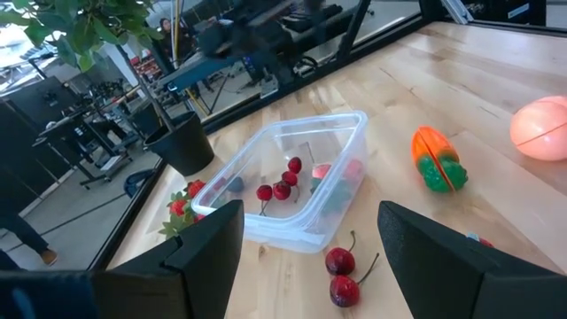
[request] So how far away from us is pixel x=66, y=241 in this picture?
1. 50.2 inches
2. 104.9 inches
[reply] 2. 104.9 inches
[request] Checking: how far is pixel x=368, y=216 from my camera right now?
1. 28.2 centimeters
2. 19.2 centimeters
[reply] 1. 28.2 centimeters
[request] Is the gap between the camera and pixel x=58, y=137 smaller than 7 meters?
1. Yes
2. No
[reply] 1. Yes
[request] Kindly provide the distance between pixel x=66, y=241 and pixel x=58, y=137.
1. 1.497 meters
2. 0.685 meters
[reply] 1. 1.497 meters
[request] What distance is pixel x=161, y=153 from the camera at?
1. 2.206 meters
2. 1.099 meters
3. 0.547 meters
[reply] 3. 0.547 meters
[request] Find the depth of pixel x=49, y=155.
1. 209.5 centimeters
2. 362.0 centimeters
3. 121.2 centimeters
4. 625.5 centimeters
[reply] 2. 362.0 centimeters
